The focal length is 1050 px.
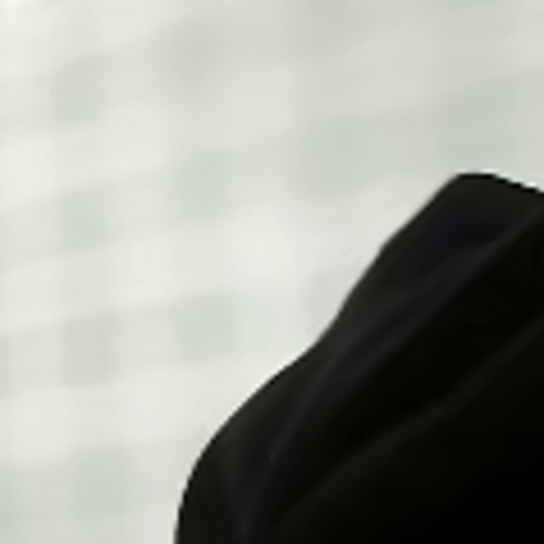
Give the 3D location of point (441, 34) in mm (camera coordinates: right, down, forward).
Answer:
(90, -126, 572)

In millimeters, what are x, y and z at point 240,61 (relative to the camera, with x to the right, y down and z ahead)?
(-18, -121, 618)

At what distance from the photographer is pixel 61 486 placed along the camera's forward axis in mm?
635

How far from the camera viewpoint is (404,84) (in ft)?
1.893

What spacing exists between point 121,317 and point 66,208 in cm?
7.9

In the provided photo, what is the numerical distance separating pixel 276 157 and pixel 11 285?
194 mm

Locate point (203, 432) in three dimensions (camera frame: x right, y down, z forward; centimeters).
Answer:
(-4.0, 9.3, 60.1)

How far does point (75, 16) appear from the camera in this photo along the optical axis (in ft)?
2.190

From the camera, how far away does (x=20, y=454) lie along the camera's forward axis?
65.0cm

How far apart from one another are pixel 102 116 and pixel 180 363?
16.1 centimetres

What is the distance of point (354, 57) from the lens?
0.590 meters

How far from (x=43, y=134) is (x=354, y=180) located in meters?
0.210

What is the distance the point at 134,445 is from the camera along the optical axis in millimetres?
618

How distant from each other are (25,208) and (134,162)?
82 millimetres

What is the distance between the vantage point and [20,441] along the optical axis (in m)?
0.651

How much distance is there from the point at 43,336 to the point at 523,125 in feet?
1.027

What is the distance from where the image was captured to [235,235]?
608mm

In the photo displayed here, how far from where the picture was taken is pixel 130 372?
625 millimetres
